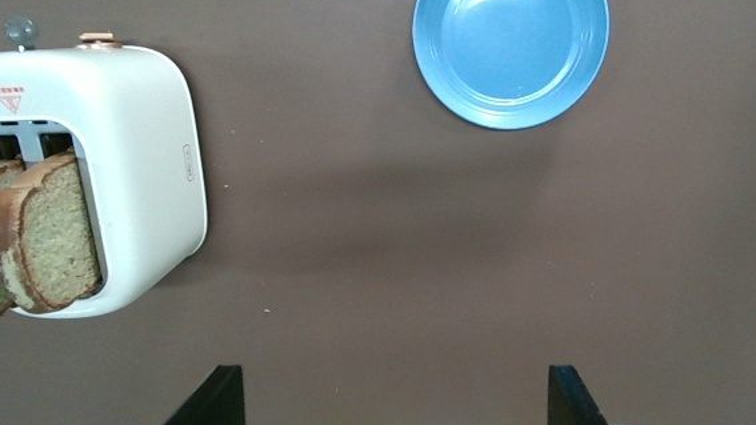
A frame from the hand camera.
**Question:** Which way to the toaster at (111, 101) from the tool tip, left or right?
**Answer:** left

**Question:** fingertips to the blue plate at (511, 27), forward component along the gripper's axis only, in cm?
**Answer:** 39.1 centimeters

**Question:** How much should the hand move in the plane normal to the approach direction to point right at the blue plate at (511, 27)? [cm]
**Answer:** right: 9.3 centimeters / up: 18.8 centimeters

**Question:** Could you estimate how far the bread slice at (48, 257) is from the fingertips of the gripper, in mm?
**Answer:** 340 millimeters

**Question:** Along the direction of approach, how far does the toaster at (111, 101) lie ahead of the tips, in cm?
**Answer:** 25.4 centimeters

